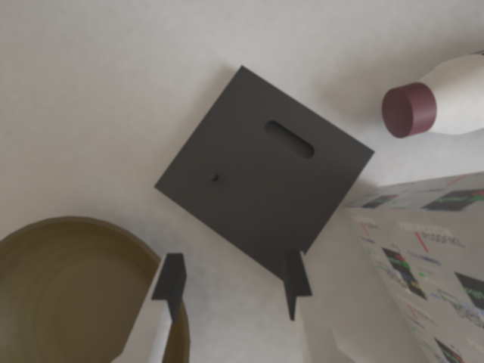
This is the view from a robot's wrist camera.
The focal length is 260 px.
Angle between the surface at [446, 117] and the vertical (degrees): 39°
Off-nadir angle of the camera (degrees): 6°
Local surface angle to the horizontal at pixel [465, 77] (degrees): 27°
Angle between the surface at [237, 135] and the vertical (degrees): 90°
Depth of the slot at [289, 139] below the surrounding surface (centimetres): 0.8 centimeters
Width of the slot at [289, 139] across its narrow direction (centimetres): 1.0 centimeters
